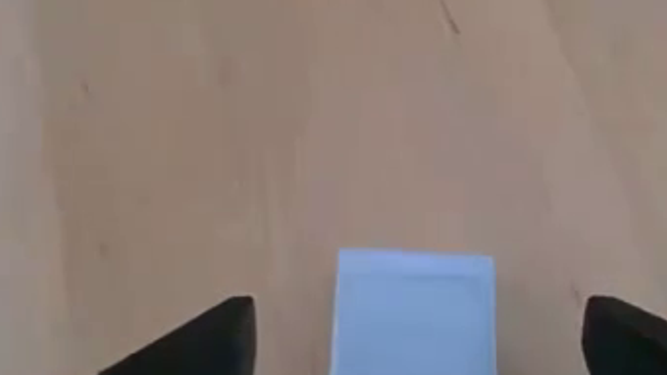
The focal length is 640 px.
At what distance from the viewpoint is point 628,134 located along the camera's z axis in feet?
0.521

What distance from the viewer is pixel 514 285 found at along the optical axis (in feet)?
0.479

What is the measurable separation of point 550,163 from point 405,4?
0.200 feet

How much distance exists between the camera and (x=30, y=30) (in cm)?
18.7

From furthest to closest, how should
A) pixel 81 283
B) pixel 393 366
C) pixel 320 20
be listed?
pixel 320 20 > pixel 81 283 > pixel 393 366

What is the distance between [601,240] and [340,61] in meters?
0.082

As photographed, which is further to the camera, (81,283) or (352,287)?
(81,283)

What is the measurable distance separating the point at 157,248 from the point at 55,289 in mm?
26

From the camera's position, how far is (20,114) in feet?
0.577

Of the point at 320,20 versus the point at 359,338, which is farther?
the point at 320,20

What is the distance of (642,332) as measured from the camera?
0.085m

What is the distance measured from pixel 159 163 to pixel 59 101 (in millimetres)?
35

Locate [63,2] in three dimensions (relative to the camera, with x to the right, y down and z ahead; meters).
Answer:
(-0.078, -0.053, 0.190)

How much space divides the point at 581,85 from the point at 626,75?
13mm

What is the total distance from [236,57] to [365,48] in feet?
0.117

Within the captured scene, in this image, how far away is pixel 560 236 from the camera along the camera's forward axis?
15.0 centimetres

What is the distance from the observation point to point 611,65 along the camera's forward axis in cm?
16.7

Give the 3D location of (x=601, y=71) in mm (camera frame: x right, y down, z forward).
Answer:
(72, -31, 166)

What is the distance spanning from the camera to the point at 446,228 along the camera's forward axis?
0.153m

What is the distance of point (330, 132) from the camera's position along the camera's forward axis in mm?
166

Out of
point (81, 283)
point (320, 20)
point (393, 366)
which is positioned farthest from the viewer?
point (320, 20)

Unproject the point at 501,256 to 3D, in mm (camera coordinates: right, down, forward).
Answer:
(40, 16, 149)

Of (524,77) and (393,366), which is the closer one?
(393,366)
